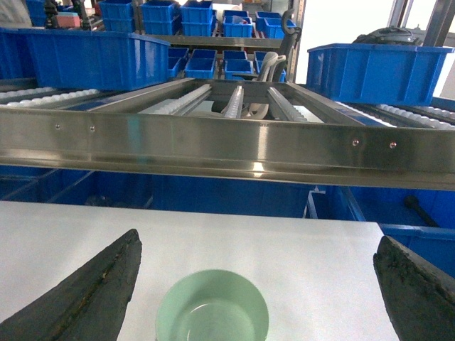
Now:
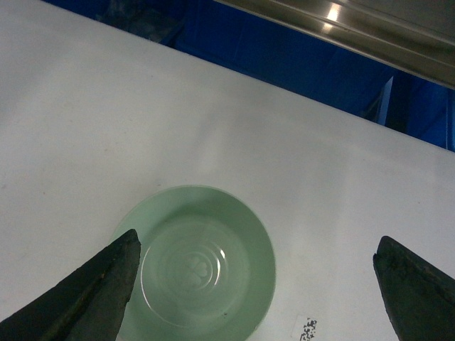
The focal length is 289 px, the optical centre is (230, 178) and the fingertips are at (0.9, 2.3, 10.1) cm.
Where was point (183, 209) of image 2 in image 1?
[195, 296]
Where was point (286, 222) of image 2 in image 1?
[265, 289]
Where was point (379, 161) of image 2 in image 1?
[311, 237]
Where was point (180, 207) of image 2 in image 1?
[192, 295]
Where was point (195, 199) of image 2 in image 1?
[201, 283]
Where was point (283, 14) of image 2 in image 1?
[222, 173]
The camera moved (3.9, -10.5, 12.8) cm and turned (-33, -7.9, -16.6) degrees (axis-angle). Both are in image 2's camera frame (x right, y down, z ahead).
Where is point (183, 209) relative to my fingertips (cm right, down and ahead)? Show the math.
Same point in image 1: (195, 296)
Lens distortion: small
Without the rotation = (195, 296) rotated by (33, 7.9, 16.6) degrees = (230, 116)
Parallax in y = 116 − 209 = -93 px
Pixels from centre = 116 − 178 = -62 px
Depth = (focal length × move down − pixels from centre × move ahead) ÷ parallax = (289 × (-10.5) − (-62) × 12.8) ÷ (-93) = (-3034.5 − (-793.6)) ÷ (-93) = -2240.9 ÷ (-93) = 24.1 cm
Right of the camera = (x − centre x) × depth ÷ focal length = (183 − 230) × 24.1 ÷ 289 = -3.9 cm
Down from the camera = (y − centre y) × depth ÷ focal length = (209 − 178) × 24.1 ÷ 289 = 2.6 cm
From the fingertips = (right, down, depth) − fingertips = (-3.9, 2.6, 24.1) − (0.9, 2.3, 10.1) = (-4.8, 0.3, 14.0) cm
Between the fingers? no
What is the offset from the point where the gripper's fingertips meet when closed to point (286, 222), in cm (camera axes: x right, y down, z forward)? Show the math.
Same point in image 1: (265, 289)
Lens distortion: small
Without the rotation = (265, 289) rotated by (33, 7.9, 16.6) degrees = (295, 130)
Parallax in y = 130 − 222 = -92 px
Pixels from centre = 130 − 178 = -48 px
Depth = (focal length × move down − pixels from centre × move ahead) ÷ parallax = (289 × (-10.5) − (-48) × 12.8) ÷ (-92) = (-3034.5 − (-614.4)) ÷ (-92) = -2420.1 ÷ (-92) = 26.3 cm
Right of the camera = (x − centre x) × depth ÷ focal length = (286 − 230) × 26.3 ÷ 289 = 5.1 cm
Down from the camera = (y − centre y) × depth ÷ focal length = (222 − 178) × 26.3 ÷ 289 = 4.0 cm
From the fingertips = (right, down, depth) − fingertips = (5.1, 4.0, 26.3) − (0.9, 2.3, 10.1) = (4.2, 1.7, 16.2) cm
Between the fingers? no
